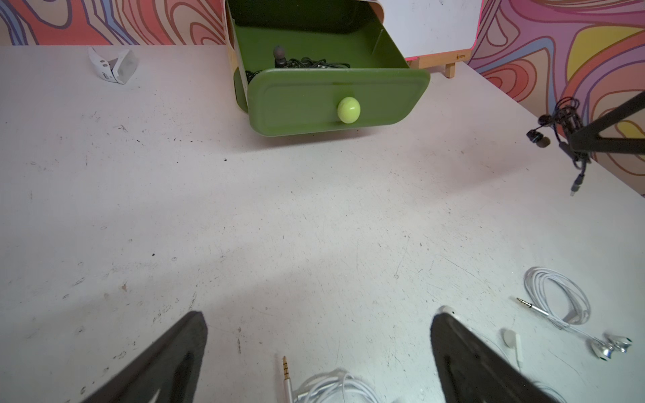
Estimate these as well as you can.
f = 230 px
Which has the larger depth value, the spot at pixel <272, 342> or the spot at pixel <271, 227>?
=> That's the spot at pixel <271, 227>.
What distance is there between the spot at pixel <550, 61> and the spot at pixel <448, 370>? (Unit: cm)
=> Roughly 77.3 centimeters.
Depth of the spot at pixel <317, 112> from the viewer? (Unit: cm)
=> The depth is 23.0 centimeters.
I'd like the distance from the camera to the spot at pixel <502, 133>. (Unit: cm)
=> About 46.2 centimeters from the camera.
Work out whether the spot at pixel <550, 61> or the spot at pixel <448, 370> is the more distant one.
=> Looks like the spot at pixel <550, 61>.
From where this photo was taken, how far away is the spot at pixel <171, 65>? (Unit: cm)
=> 37.9 centimeters from the camera.
